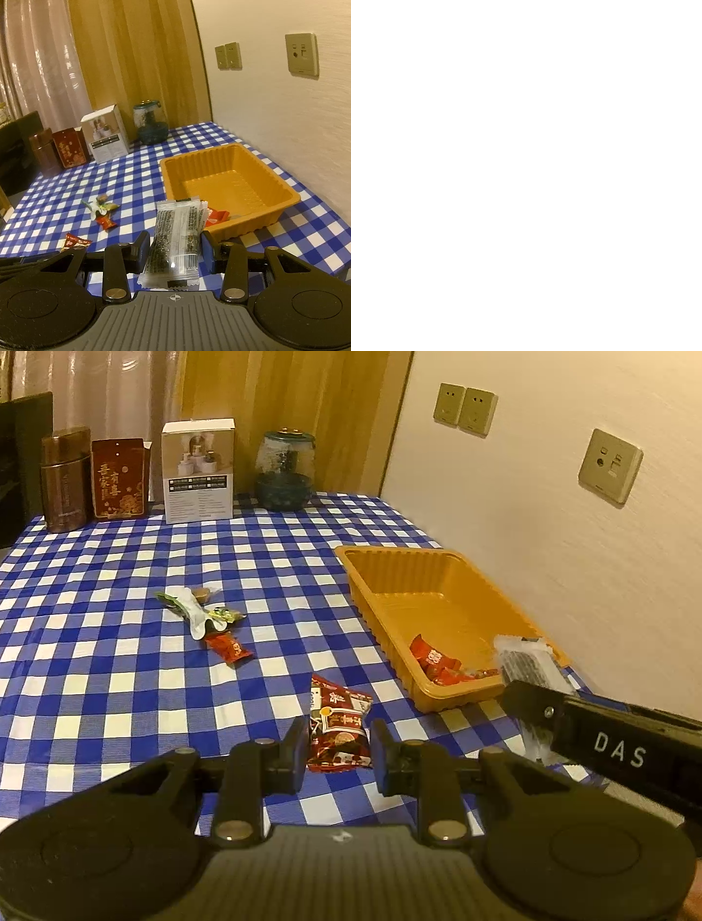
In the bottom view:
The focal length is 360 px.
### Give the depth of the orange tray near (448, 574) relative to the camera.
547 millimeters from the camera.

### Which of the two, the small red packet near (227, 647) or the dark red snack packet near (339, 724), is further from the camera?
I think the small red packet.

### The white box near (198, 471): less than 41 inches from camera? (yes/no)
yes

